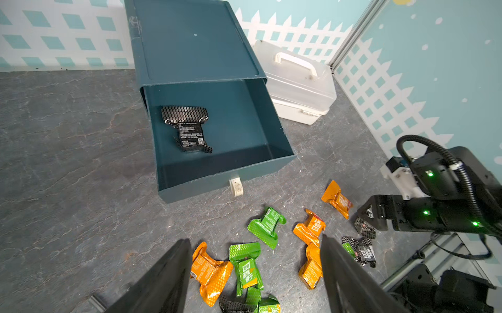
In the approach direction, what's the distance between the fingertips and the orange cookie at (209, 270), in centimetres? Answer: I'd say 13.5 cm.
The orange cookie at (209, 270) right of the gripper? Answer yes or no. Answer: No
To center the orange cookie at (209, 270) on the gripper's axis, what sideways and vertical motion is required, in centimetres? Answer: It's 8.1 cm left and 24.4 cm down in the gripper's frame.
